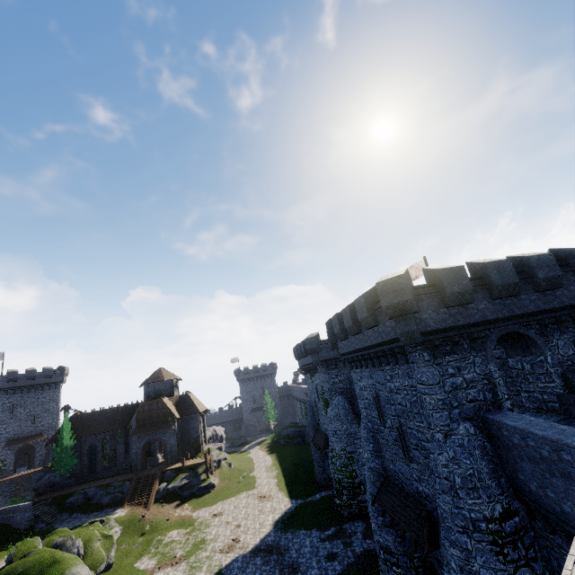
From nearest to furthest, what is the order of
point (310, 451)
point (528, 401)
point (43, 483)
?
1. point (528, 401)
2. point (43, 483)
3. point (310, 451)

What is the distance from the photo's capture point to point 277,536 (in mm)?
25469

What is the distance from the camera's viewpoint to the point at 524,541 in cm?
1063

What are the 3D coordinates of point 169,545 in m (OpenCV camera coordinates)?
(-11.13, 24.33, 27.08)

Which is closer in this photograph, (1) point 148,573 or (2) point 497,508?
(2) point 497,508

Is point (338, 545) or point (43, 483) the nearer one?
point (338, 545)

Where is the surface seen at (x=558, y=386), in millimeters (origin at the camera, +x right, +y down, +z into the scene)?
(12624, 4627, 13398)

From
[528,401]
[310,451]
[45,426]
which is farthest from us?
[45,426]

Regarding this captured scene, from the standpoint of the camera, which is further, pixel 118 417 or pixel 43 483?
pixel 118 417

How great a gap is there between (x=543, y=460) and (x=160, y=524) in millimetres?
36800

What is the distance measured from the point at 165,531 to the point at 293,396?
49.4m

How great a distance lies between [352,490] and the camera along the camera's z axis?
27453mm

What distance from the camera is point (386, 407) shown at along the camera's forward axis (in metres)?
16.9

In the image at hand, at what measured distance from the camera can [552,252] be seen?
50.9 ft

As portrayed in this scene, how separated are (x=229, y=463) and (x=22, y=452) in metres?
38.1

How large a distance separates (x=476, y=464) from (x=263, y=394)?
71.8 metres

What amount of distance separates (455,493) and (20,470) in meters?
72.3

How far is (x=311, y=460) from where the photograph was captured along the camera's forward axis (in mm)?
44500

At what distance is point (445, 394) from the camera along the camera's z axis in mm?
12680

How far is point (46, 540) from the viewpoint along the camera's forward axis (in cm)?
2628

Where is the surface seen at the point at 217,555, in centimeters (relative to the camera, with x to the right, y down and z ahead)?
(-580, 2233, 2394)

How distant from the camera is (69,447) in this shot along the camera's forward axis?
40.6 meters

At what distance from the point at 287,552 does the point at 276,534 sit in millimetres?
3187
